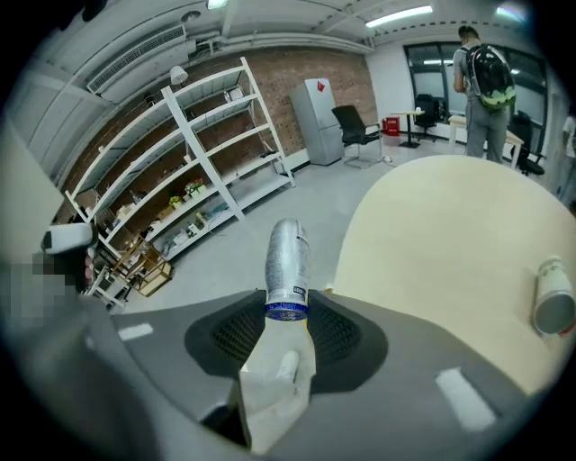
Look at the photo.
Q: Find which of the point at (337, 135) and the point at (187, 268) lies farther from the camera.
A: point at (337, 135)
Q: For my depth test, please say which of the point at (254, 178) and the point at (201, 134) is the farther object.
A: point at (254, 178)
Q: Find the real distance, not the image one, between the point at (337, 135) and the point at (201, 134). Answer in m.
A: 2.36
Q: How far does the camera sit from the point at (332, 140)? Answer in m.
A: 2.20
Q: How far is the point at (337, 165) from me, looking through this camera? Answer in m.
A: 2.35
Q: Compute the norm of the vector from the point at (254, 178) to the point at (337, 165). Answer in m.
A: 1.59
